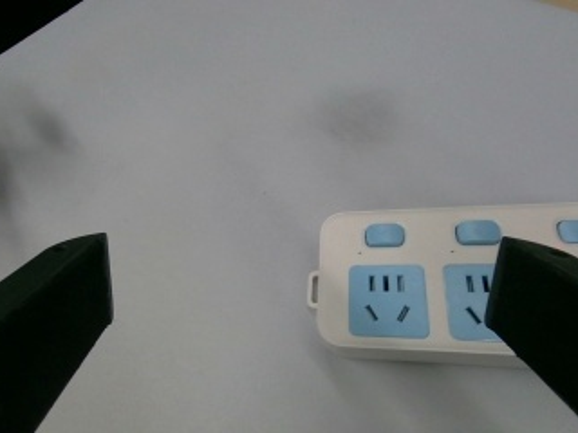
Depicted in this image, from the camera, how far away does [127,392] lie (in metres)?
0.215

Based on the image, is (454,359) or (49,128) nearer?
(454,359)

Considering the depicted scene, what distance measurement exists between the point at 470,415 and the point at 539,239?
84mm

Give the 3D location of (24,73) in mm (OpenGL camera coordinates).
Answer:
(-298, 162, -416)

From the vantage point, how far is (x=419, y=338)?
0.172 m

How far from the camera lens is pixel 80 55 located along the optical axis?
0.407m

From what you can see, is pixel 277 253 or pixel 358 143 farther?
pixel 358 143

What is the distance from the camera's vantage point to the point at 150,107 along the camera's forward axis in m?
0.335

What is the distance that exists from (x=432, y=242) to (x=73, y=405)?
0.716 feet

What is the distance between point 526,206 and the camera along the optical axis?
0.192 m

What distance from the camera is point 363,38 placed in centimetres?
31.7

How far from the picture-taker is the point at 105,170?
1.013 ft

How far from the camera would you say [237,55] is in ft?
1.127

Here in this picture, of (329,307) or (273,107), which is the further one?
(273,107)

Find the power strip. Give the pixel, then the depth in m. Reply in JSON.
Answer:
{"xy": [387, 302], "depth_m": 0.183}

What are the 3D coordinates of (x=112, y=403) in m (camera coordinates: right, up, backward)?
(-0.100, -0.106, -0.214)

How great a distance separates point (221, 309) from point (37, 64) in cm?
38.4

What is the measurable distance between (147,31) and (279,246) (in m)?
0.300
